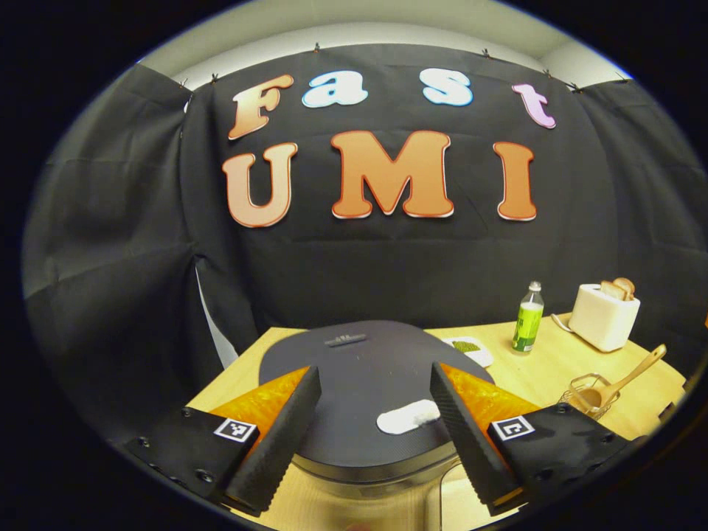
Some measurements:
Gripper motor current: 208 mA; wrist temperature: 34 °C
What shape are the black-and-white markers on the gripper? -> The markers on the gripper are square.
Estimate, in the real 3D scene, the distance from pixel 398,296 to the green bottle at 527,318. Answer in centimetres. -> about 39.8 centimeters
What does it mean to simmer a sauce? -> Cook it gently just below boiling.
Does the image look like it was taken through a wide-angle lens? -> Yes, it has a curved fisheye look with dark corners.
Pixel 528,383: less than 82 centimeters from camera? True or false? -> true
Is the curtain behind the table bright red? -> No, the curtain is black.
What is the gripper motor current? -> The gripper motor current is 208 mA.
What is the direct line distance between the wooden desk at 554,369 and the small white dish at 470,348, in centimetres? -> about 24.2 centimeters
